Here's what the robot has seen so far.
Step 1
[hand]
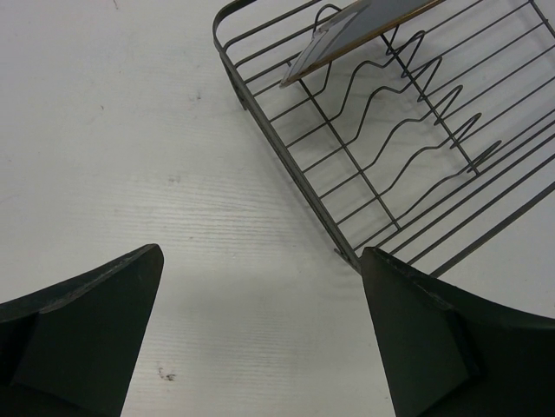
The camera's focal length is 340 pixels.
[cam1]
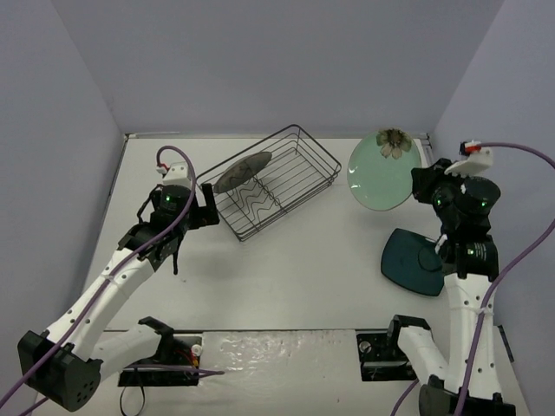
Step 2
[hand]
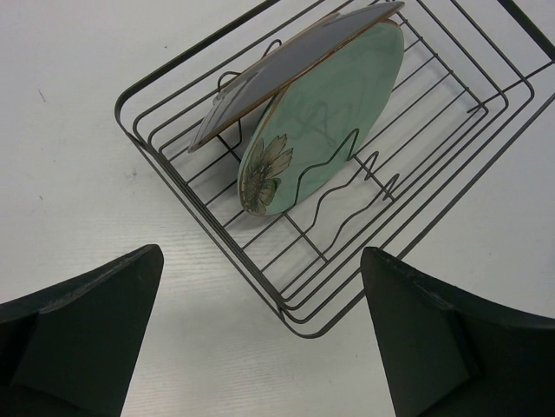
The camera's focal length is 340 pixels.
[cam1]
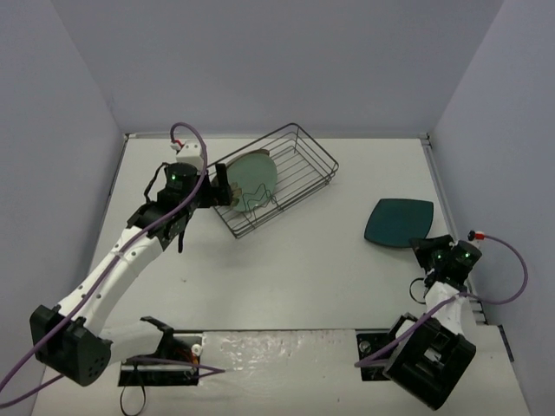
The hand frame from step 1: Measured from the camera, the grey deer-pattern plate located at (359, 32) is 208 millimetres away.
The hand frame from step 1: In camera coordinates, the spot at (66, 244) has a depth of 316 millimetres.
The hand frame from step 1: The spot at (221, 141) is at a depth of 346 millimetres.
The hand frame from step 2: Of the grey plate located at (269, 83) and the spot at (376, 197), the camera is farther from the spot at (376, 197).
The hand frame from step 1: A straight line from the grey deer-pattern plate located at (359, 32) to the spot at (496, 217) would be 278 millimetres long.
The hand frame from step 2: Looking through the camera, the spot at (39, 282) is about 335 millimetres away.
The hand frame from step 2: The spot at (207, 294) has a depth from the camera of 358 millimetres.
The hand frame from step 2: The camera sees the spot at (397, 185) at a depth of 413 millimetres.
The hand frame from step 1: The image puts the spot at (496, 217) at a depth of 370 millimetres.
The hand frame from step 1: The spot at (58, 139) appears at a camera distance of 327 millimetres.
